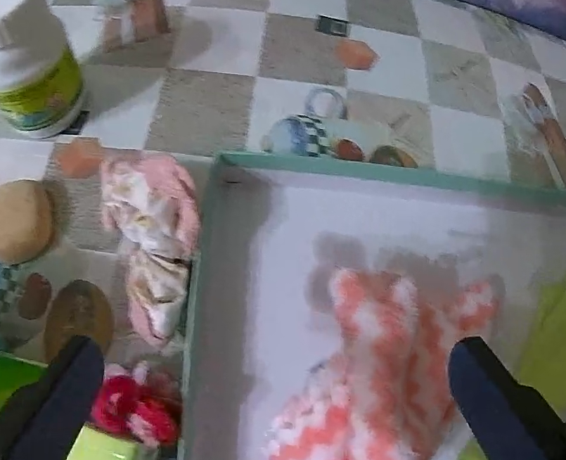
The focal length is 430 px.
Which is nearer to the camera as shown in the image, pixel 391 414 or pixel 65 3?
pixel 391 414

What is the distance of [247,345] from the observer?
0.692 ft

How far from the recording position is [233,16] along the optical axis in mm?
295

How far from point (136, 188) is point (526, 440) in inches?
7.20

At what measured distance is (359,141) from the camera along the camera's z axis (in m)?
0.265

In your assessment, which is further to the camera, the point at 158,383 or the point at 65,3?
the point at 65,3

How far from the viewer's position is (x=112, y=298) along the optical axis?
0.702 ft

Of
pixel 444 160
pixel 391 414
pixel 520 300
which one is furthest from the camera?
pixel 444 160

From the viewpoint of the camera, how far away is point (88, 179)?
236 mm

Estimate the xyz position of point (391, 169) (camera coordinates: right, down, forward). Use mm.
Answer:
(59, -33, 229)

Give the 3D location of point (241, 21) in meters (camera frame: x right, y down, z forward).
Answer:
(-0.030, -0.155, 0.293)

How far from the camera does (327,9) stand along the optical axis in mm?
307

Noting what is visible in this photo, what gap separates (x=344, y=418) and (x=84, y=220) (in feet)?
0.565

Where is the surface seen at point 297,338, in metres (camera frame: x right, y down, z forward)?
(0.007, 0.055, 0.215)

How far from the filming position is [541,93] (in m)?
0.305

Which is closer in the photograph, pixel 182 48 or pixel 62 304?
pixel 62 304

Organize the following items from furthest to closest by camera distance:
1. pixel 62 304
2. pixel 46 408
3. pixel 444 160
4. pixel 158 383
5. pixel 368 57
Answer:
pixel 368 57, pixel 444 160, pixel 62 304, pixel 158 383, pixel 46 408

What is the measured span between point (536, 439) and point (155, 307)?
162 millimetres

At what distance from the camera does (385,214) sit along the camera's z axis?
0.804 ft

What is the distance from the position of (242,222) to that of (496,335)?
0.530ft

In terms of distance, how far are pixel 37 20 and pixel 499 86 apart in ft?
1.058

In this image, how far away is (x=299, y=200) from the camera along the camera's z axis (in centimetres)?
24.2

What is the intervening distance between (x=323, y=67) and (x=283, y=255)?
14.1 centimetres
